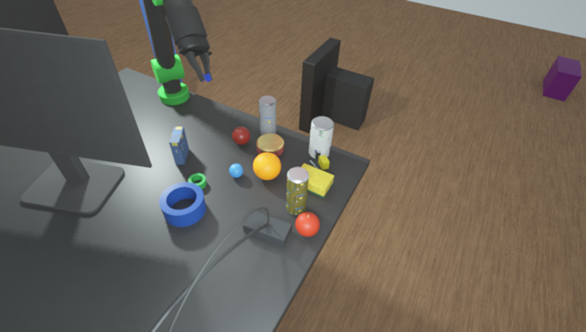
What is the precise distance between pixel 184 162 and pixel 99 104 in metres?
0.340

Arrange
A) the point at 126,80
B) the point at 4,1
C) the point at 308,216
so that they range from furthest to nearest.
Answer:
the point at 4,1 → the point at 126,80 → the point at 308,216

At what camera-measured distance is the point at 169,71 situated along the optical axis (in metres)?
1.142

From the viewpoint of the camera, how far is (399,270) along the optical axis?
1781 millimetres

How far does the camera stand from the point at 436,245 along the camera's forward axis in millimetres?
1897

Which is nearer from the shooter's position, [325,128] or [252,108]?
[325,128]

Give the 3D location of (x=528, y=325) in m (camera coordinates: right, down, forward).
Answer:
(1.120, 0.756, 1.602)

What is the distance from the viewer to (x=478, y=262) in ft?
6.001

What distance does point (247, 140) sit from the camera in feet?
3.489

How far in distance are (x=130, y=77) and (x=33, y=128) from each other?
0.614 metres

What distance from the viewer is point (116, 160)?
32.48 inches

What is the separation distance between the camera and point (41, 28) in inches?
85.46

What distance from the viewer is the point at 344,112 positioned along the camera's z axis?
2543mm

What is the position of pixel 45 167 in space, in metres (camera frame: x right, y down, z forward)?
(-0.721, 0.003, 0.986)

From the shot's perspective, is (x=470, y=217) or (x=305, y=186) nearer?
(x=305, y=186)

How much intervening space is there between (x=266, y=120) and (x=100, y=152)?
0.464 m

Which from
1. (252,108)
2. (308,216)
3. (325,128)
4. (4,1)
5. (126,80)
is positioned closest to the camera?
(308,216)

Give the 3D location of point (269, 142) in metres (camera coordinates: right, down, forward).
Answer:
(-0.071, -0.071, 1.042)

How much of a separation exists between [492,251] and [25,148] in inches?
83.66

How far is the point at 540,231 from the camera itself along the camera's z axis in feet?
6.523

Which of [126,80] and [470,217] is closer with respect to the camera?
[126,80]

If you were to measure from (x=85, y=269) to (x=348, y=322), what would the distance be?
1205 mm

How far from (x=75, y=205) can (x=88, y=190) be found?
54mm
